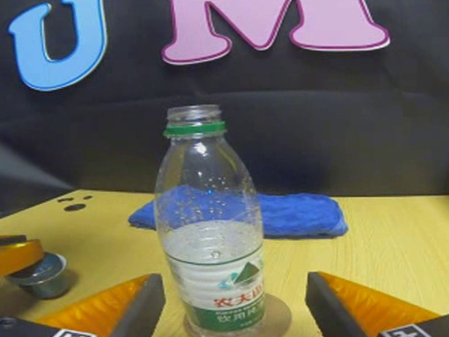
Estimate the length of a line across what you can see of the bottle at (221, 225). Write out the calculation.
Actual size ≈ 7.3 cm
Opposite edges: (159, 234), (261, 220)
Apparent size = √((261 - 159)² + (234 - 220)²) = 103 px
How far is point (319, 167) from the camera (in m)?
0.609
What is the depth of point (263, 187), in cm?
66.3
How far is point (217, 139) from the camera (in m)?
0.194
